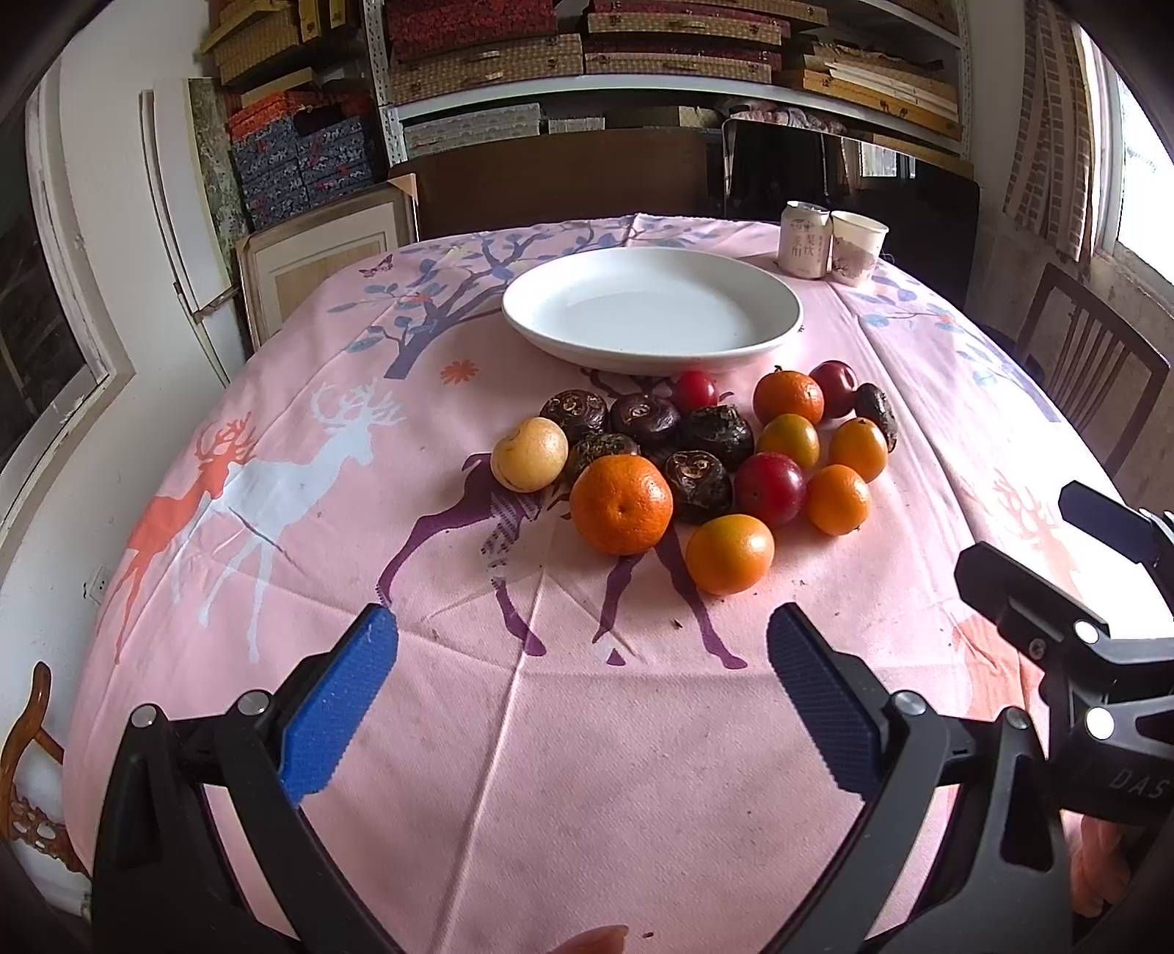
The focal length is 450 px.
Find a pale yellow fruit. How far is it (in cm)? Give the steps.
Location: (527, 461)
Edge pixels: (500, 482), (563, 432)
Apparent size = √((563 - 500)² + (482 - 432)²) = 80 px
Actual size ≈ 4.2 cm
Depth = focal length × actual size / apparent size = 450 × 4.2 / 80 = 23.6 cm
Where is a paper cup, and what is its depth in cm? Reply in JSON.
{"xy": [858, 236], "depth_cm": 39.1}
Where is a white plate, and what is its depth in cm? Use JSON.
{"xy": [609, 310], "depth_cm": 39.4}
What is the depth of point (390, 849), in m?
0.119
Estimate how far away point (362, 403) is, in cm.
32.8
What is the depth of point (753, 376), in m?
0.315
